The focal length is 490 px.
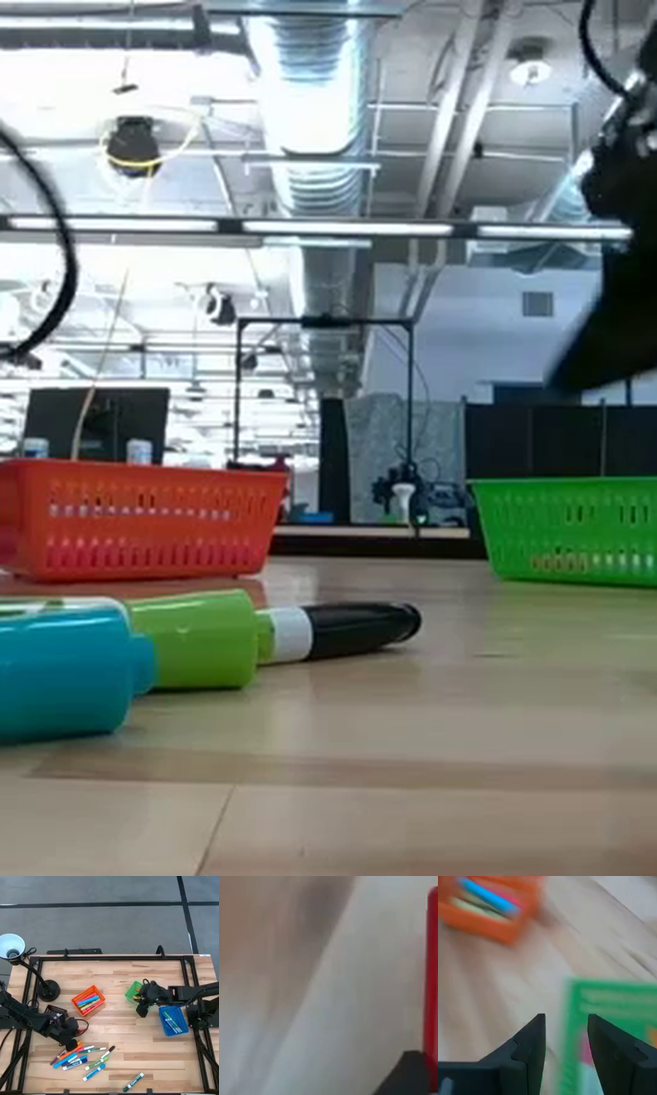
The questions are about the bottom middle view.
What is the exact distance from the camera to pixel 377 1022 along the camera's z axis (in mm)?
125

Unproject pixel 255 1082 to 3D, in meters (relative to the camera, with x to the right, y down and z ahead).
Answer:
(-0.017, 0.024, 0.123)

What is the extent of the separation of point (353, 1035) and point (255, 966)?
0.102 feet

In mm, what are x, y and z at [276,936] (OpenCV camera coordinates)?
(-13, -13, 133)

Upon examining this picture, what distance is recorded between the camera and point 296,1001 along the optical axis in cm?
12.8

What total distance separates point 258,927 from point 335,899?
22 millimetres

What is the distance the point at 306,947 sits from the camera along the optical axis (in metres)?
0.132

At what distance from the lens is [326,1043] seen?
0.125 m

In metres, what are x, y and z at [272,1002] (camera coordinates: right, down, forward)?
(-0.014, 0.004, 0.128)

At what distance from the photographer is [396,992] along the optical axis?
0.127 metres

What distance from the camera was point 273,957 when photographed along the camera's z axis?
13.1 centimetres

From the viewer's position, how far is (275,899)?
0.445ft

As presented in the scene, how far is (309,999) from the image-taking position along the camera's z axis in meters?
0.128

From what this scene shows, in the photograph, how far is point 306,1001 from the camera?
0.419ft
